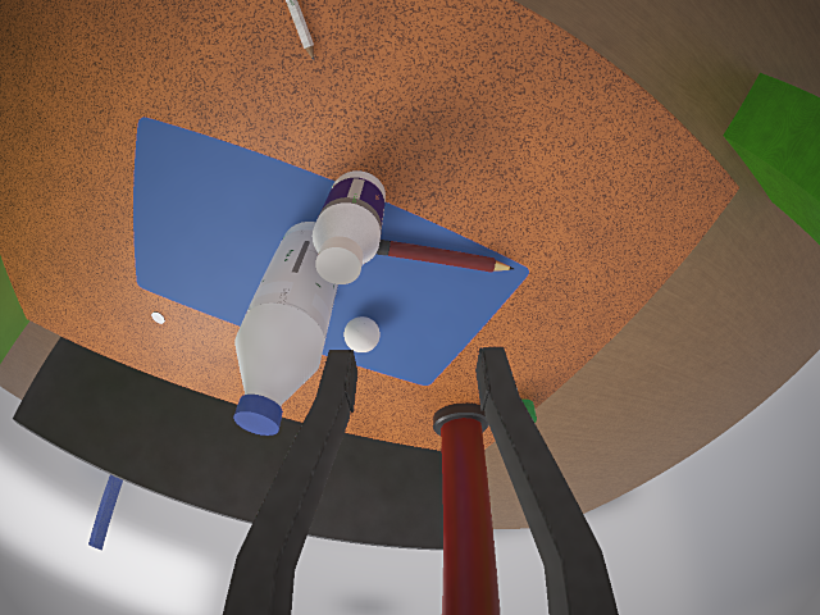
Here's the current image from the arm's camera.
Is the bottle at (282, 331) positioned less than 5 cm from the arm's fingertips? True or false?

False.

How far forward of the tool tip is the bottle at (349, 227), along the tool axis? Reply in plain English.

Along the gripper's pointing direction, the bottle at (349, 227) lies ahead of the fingertips by 11.0 cm.

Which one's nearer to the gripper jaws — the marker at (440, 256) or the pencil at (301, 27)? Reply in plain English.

The hand is nearer to either the marker at (440, 256) or the pencil at (301, 27), and that one is the marker.

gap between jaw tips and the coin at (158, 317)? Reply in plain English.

The coin at (158, 317) is located 43.0 cm from the end effector's fingertips.

